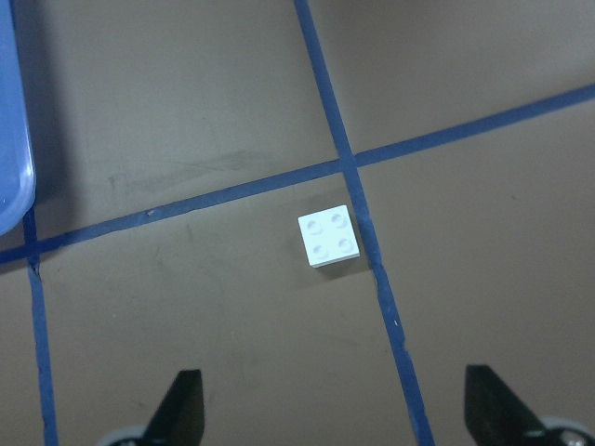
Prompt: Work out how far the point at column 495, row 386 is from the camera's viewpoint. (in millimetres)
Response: 128 millimetres

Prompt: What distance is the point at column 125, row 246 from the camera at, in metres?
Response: 0.307 metres

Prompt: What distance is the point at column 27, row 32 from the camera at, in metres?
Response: 0.355 metres

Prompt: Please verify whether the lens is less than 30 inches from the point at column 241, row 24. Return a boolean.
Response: True

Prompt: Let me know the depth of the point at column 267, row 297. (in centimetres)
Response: 28.7 centimetres

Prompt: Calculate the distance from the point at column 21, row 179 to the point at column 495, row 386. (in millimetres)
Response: 305 millimetres

